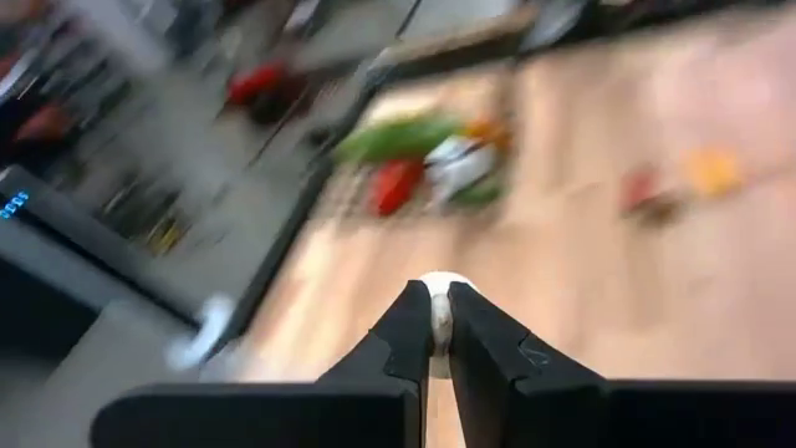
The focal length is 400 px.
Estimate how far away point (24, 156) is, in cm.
338.1
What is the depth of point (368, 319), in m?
0.409
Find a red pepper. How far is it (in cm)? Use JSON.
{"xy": [399, 176], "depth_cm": 49.4}
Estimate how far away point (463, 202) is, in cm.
45.0
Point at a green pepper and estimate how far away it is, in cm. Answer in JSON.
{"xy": [404, 137], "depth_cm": 47.8}
